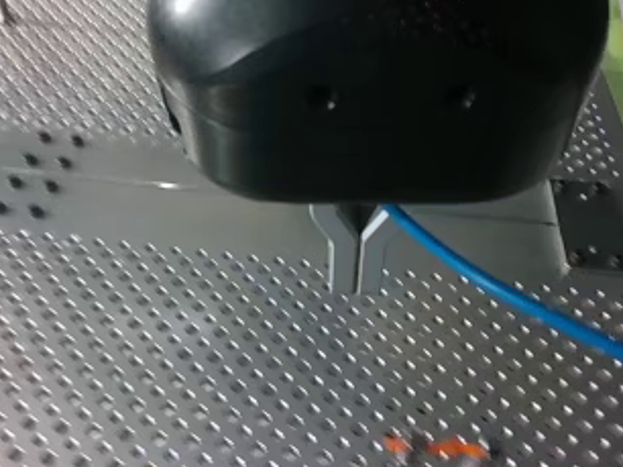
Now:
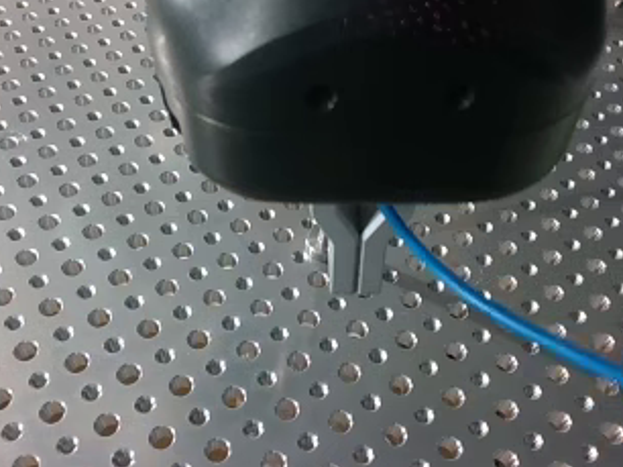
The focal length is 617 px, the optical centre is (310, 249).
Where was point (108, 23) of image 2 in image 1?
[167, 342]
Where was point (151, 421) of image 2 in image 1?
out of view
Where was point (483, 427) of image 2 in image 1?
out of view
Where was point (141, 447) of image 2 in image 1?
out of view
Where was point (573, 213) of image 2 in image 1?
out of view
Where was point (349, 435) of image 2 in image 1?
out of view
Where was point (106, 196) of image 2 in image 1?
out of view
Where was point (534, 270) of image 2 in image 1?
out of view
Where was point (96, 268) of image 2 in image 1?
out of view
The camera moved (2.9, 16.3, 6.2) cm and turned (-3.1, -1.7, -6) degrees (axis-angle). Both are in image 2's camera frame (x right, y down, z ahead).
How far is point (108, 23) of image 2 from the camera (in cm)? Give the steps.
Match in image 1: (167, 342)
Lens distortion: small
Without the rotation = (167, 342) rotated by (3.1, 1.7, 6) degrees = (180, 293)
Parallax in y = 293 − 23 = 270 px
Pixels from centre = 293 − 249 = 44 px
Depth = (focal length × move down − pixels from centre × move ahead) ÷ parallax = (617 × 16.3 − 44 × 6.2) ÷ 270 = (10057.1 − 272.8) ÷ 270 = 9784.3 ÷ 270 = 36.2 cm
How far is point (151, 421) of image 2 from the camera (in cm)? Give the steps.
Match in image 1: out of view, so can't triangulate
Depth ≈ 22.1 cm
